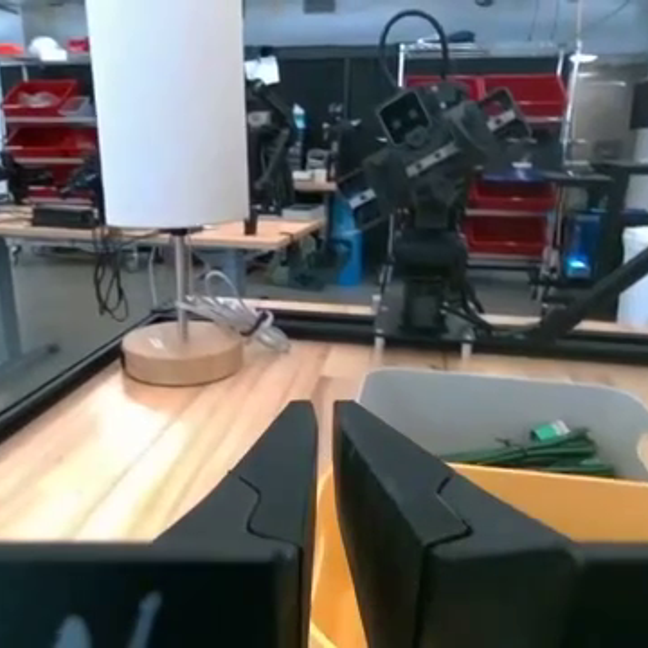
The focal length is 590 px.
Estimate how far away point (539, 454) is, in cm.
40.7
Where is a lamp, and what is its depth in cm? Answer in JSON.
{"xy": [170, 89], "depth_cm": 54.6}
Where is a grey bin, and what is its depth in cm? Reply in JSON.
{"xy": [458, 411], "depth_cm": 45.6}
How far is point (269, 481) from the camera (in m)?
0.073
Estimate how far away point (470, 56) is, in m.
4.360
